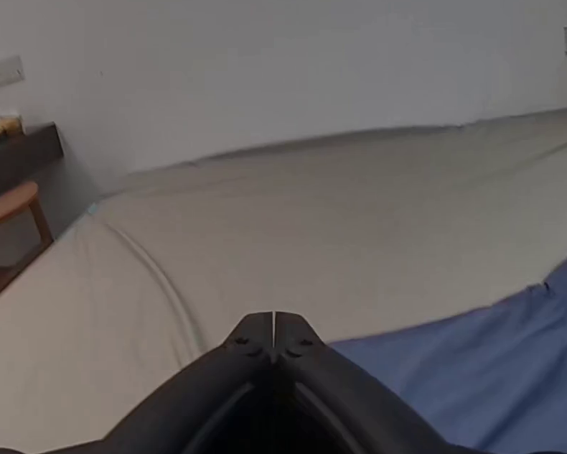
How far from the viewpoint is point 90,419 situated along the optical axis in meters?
0.465

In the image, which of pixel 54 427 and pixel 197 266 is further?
pixel 197 266

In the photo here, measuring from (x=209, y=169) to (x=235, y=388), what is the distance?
1.265 metres

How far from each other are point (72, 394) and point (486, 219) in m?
0.762

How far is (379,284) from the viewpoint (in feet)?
2.106

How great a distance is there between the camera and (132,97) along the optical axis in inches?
52.34

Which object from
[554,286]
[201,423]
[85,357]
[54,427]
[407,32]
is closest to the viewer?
[201,423]

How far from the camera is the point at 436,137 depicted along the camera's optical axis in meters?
1.210

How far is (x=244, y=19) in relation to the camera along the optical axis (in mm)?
1189

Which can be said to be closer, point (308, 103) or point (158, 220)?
point (158, 220)

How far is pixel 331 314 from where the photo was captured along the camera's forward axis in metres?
0.600

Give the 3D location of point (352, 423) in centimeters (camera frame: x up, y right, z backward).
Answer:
(-3.8, 1.3, -7.3)

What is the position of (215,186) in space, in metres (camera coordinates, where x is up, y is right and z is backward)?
(0.115, -0.197, -1.171)

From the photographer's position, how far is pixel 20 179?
1.188 meters

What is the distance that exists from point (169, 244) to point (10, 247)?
1220 millimetres

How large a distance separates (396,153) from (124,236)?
0.784 meters

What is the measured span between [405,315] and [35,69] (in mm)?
1517

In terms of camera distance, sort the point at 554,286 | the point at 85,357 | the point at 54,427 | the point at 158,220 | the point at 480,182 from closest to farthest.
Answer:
the point at 54,427 < the point at 554,286 < the point at 85,357 < the point at 480,182 < the point at 158,220

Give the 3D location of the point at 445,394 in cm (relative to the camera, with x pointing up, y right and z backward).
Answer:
(-19.8, 18.2, -42.7)

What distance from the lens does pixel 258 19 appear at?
1188mm

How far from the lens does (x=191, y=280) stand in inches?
29.25

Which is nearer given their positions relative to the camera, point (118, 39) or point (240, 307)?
point (240, 307)

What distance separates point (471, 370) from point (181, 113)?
1.212 metres
